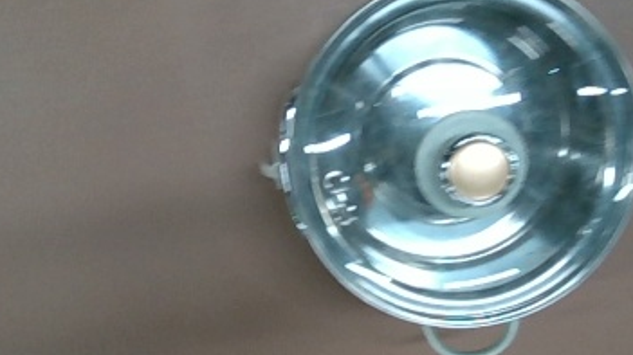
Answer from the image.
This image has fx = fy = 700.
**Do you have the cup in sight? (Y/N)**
N.

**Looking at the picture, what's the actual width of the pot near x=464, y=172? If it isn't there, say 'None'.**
About 25.1 cm.

